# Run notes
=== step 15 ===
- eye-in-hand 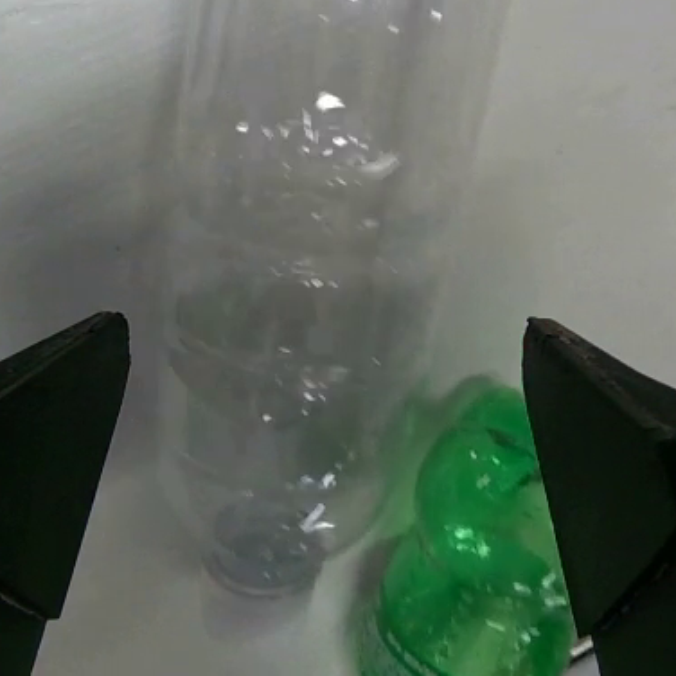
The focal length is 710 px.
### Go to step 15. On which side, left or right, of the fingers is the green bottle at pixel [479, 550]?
Right.

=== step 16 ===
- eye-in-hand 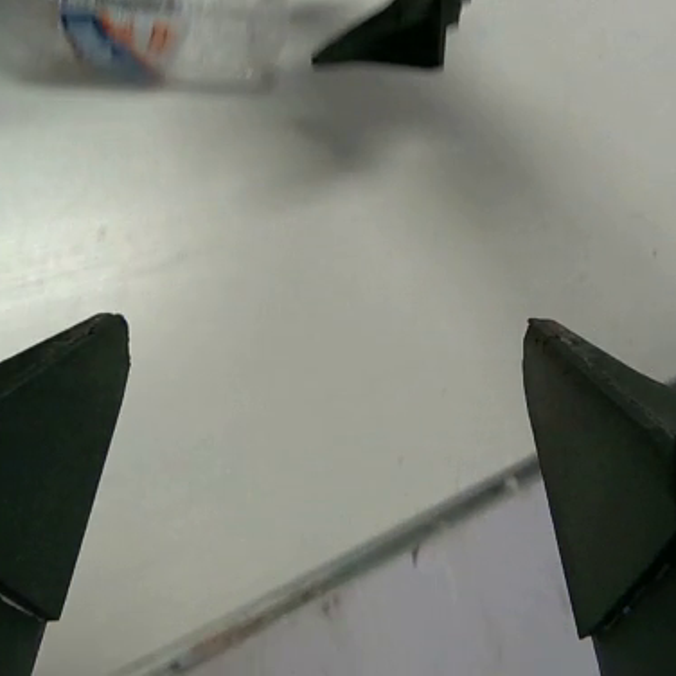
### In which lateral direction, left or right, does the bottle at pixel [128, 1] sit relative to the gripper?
Left.

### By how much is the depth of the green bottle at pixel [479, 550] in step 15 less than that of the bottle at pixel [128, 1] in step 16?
20.7 centimeters.

